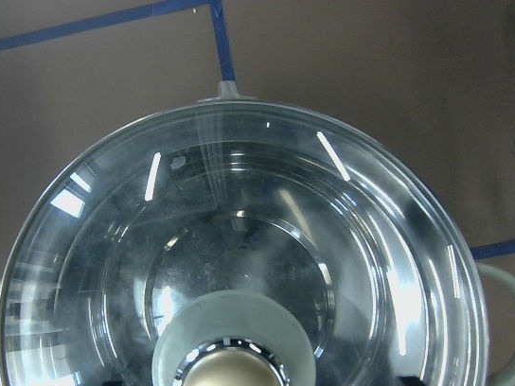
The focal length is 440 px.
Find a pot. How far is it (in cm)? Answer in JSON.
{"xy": [237, 259], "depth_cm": 29.8}
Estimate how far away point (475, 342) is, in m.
0.21
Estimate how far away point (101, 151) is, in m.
0.22
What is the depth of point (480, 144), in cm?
33.3
